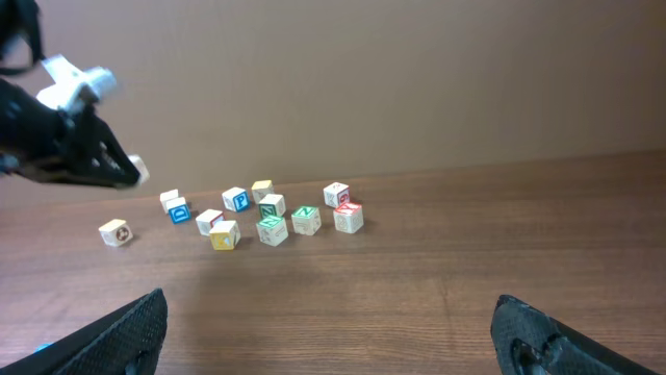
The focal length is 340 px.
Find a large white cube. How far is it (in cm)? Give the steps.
Pixel: (272, 227)
Endpoints: (258, 230), (287, 230)
Span in pixels = 287 - 258 = 29 px
Real span: about 4.0 cm
Distance from the camera = focal length * real span / span in pixels = 340 * 4.0 / 29 = 46.9 cm
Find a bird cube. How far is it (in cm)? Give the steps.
Pixel: (117, 233)
Endpoints: (103, 240), (127, 226)
Span in pixels = sqrt((127 - 103)^2 + (240 - 226)^2) = 28 px
Real span: about 4.1 cm
Distance from the camera = focal length * real span / span in pixels = 340 * 4.1 / 28 = 49.8 cm
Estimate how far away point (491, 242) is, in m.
0.407
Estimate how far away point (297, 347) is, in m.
0.309
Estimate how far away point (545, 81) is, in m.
0.540
